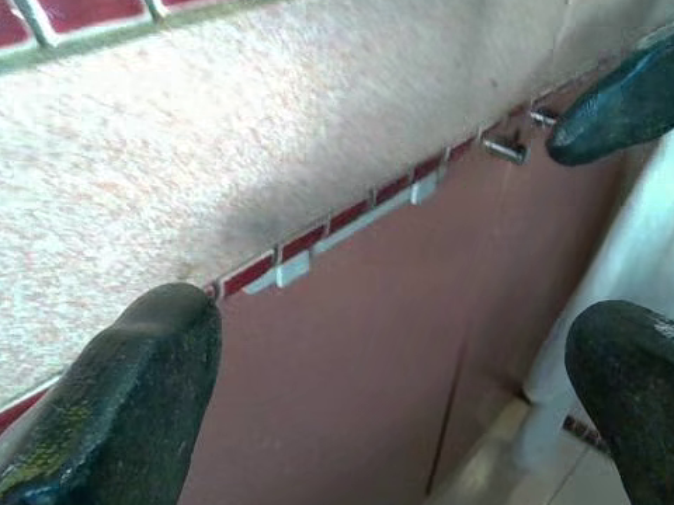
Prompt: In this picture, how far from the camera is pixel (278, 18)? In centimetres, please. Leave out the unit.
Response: 13.1

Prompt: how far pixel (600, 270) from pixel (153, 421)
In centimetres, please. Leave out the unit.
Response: 60.3

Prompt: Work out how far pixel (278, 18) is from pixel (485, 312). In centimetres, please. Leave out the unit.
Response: 45.8

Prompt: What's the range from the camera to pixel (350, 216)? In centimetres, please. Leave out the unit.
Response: 19.5

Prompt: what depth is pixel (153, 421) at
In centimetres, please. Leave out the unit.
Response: 7.2

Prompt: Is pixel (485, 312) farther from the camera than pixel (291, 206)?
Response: yes

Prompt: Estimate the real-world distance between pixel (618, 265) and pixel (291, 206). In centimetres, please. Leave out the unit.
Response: 51.8

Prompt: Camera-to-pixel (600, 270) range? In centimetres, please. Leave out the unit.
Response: 59.3

